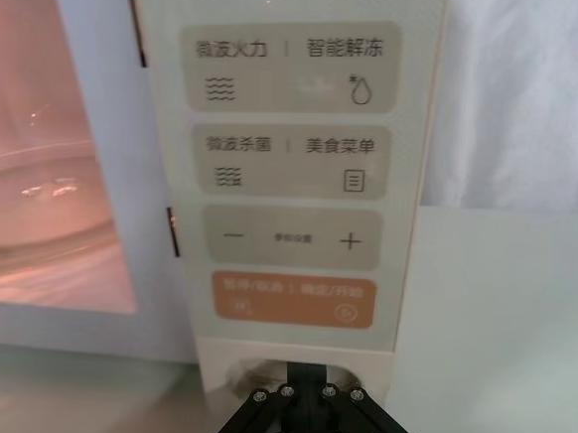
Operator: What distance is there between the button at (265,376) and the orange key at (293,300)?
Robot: 4.6 cm
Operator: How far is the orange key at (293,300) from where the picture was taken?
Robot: 14.3 cm
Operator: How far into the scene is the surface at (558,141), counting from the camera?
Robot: 43.5 cm
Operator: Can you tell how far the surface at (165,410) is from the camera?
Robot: 19.9 cm
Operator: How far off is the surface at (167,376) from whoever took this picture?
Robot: 21.7 cm
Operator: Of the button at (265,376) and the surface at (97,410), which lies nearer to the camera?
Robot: the button at (265,376)
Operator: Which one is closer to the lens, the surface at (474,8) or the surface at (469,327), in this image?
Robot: the surface at (469,327)
